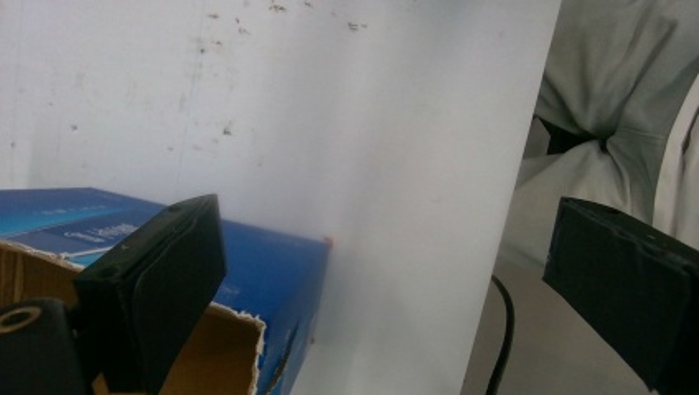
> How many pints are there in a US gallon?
There are 8 pints in a US gallon.
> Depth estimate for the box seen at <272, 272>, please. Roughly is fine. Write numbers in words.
twenty-two centimetres
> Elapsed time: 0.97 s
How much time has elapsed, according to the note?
The elapsed time is 0.97 seconds.
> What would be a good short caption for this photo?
Gripper over a torn blue box
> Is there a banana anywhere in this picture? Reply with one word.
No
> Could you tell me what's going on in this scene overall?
A blue cardboard box with a torn, open side sits on a pale surface marked with small dark specks. Two black gripper fingers reach in from the left and right. Beyond the edge of the surface there is bunched grey fabric and a black cable.
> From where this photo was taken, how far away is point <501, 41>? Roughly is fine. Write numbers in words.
twenty-nine centimetres
